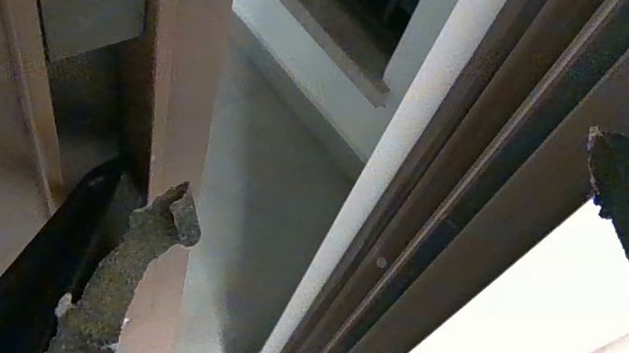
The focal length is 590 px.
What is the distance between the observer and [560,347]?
0.474m

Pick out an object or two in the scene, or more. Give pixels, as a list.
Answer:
- dark jamb tracks (518, 120)

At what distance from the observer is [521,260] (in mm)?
413

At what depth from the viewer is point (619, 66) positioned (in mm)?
280

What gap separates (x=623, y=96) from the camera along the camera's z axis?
0.290 meters
